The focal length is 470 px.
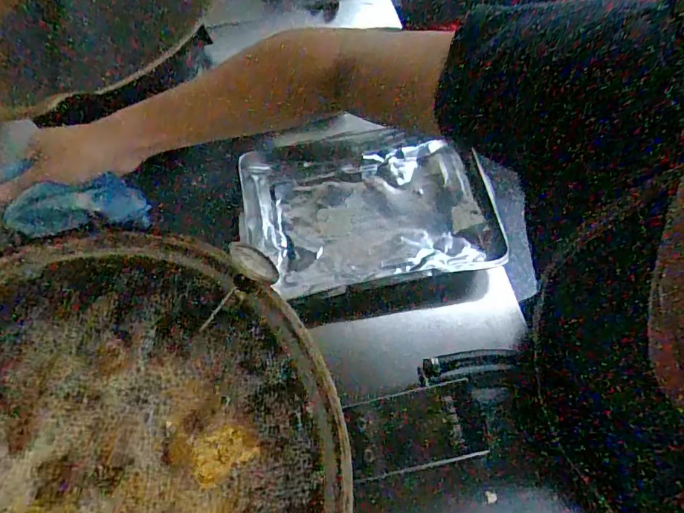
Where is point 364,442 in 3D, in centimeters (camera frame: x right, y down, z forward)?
(2.7, 21.8, 54.7)

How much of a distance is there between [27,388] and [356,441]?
1.117 feet

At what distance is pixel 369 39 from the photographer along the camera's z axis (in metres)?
0.850

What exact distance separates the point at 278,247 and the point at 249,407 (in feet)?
1.176

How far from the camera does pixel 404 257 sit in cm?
70.8

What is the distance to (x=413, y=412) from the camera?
0.567 m

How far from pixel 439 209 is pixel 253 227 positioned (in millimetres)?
295

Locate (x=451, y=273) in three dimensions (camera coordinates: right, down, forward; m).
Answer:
(0.151, 0.024, 0.642)

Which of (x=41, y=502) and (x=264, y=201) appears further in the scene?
(x=264, y=201)

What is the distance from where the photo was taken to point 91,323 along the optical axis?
1.440 feet

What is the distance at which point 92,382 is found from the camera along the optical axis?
1.375ft

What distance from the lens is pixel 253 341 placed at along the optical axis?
433mm

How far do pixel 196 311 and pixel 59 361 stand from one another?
132 millimetres

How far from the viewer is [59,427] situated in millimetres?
402

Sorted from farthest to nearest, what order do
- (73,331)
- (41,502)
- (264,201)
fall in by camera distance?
1. (264,201)
2. (73,331)
3. (41,502)

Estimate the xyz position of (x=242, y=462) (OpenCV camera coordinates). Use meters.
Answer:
(-0.082, 0.170, 0.386)

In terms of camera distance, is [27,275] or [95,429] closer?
[95,429]

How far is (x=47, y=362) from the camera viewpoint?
0.429m

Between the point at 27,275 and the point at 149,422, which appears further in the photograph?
the point at 27,275

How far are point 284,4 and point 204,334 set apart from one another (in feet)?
2.465

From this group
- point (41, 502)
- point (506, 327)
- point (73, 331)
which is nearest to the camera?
point (41, 502)

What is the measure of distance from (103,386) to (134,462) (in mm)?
74

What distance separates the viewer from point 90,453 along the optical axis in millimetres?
393
